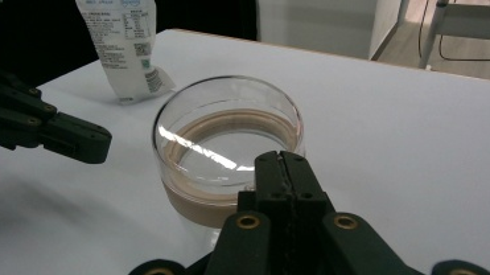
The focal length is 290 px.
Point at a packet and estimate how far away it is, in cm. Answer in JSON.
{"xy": [119, 20], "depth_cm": 33.1}
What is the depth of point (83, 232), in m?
0.242
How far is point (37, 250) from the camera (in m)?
0.232
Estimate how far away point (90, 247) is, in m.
0.230
